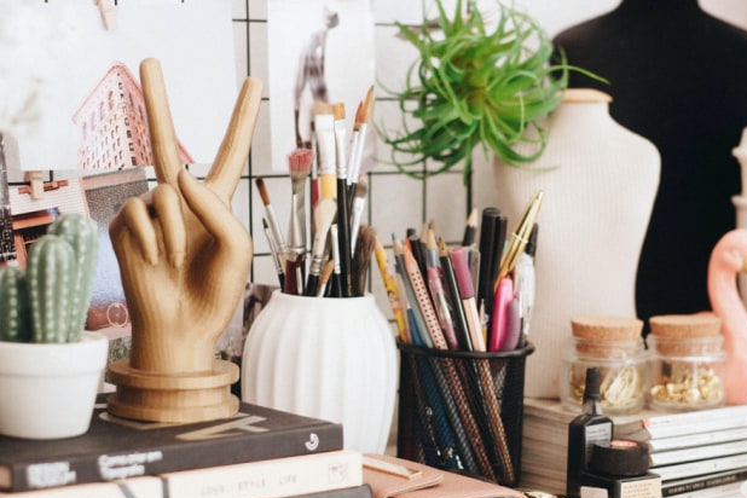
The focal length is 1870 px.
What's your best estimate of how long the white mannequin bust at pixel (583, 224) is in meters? 0.23 m
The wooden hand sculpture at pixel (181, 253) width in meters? 0.09 m
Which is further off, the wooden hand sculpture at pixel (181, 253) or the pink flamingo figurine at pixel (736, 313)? the pink flamingo figurine
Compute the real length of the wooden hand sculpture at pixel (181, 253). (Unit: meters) 0.22 m
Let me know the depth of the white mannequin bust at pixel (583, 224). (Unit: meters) 1.44 m
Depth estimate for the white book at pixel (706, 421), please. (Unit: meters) 1.34 m
